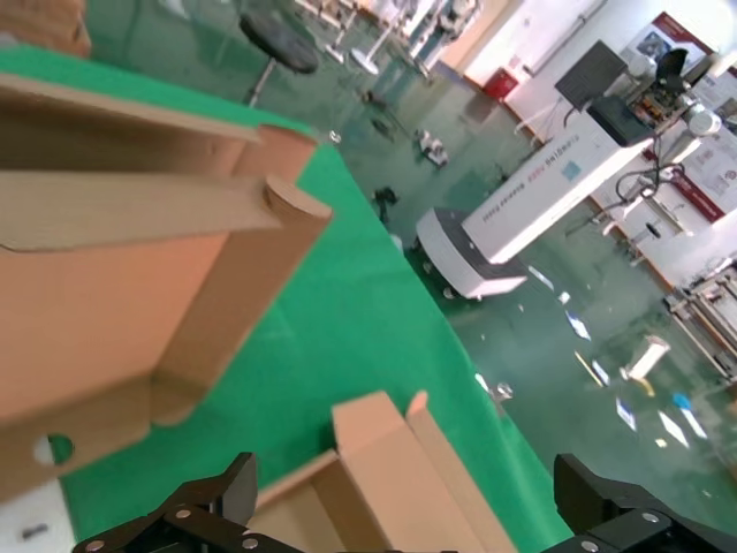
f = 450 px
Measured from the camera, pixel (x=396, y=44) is 5.62 m away.
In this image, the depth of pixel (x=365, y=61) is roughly 4.51 m.
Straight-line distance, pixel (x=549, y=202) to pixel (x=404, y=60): 4.20 m.
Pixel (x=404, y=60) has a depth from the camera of 5.65 m.
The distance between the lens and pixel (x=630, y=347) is 4.13 m.
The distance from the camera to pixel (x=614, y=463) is 2.55 m.
